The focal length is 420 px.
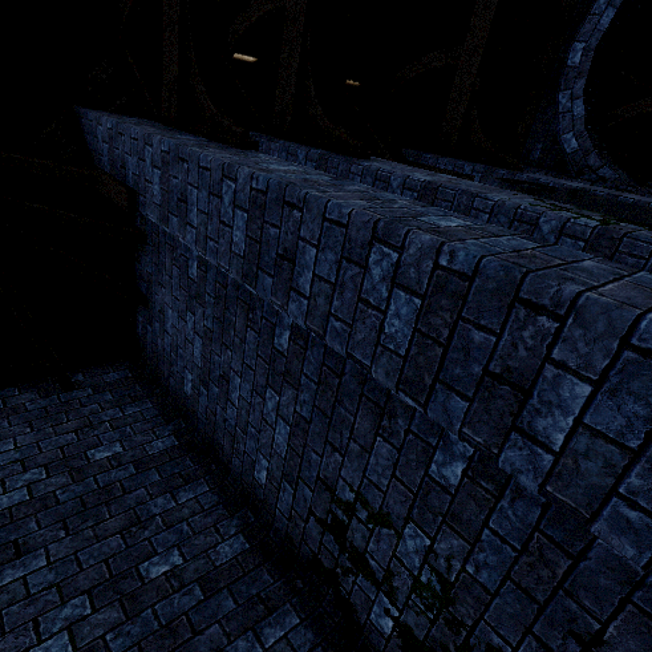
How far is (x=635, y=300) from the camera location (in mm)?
1586

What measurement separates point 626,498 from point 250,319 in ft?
9.16

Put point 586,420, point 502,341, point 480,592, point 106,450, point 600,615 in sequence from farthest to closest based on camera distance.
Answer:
point 106,450
point 480,592
point 600,615
point 502,341
point 586,420

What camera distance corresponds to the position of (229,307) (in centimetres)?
391

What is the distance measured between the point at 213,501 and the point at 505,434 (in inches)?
135

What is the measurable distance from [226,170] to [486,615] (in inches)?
126

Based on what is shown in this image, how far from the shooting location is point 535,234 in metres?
3.43

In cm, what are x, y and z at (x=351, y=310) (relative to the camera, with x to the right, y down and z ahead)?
(13, -9, 235)

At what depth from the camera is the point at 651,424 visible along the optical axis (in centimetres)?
147

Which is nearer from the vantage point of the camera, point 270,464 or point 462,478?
point 462,478

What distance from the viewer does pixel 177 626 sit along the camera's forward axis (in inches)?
128

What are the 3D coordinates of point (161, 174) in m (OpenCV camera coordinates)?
(-1.53, -1.41, 3.81)

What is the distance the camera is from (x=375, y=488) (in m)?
2.91

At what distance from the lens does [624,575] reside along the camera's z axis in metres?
1.89

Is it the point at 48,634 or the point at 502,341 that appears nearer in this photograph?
the point at 502,341

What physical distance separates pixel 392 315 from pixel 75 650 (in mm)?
3334

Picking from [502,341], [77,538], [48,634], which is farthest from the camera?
[77,538]

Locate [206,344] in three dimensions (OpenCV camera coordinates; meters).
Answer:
(-1.28, 0.19, 4.40)

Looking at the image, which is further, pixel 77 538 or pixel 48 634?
pixel 77 538

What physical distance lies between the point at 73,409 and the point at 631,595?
5.42 m

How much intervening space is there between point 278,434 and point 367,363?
1.67m

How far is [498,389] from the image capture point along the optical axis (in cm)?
182

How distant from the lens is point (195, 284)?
4331mm
